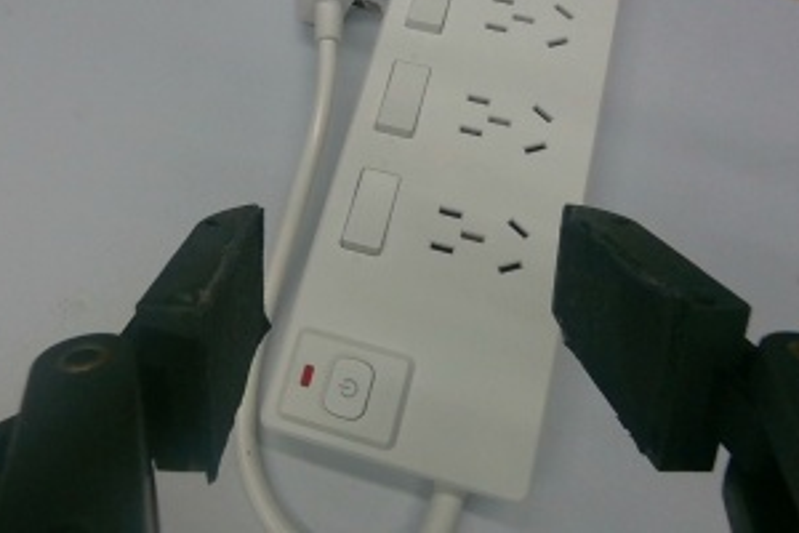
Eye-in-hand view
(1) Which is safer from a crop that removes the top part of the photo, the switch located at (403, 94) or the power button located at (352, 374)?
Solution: the power button
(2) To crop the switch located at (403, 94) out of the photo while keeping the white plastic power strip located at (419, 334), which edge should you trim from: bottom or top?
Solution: top
